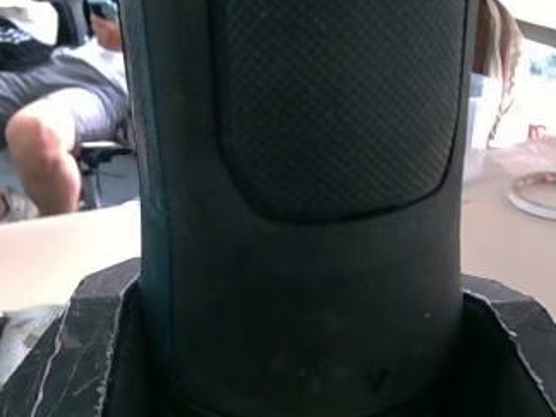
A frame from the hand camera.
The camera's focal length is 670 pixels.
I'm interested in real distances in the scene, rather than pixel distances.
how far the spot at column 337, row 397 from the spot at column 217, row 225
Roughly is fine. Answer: Close to 2 centimetres.
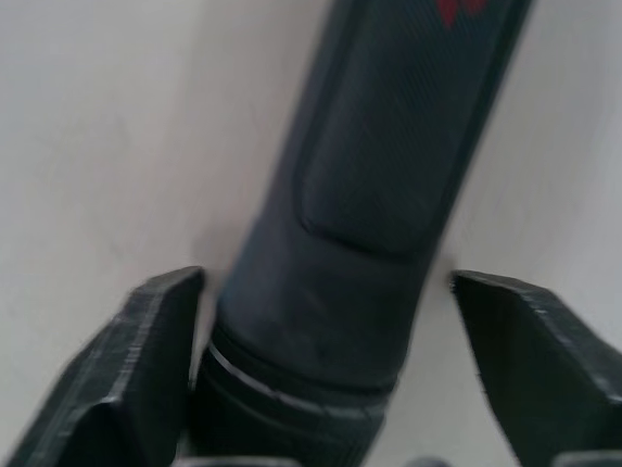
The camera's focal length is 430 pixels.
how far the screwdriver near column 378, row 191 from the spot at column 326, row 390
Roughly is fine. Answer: Close to 4 centimetres.
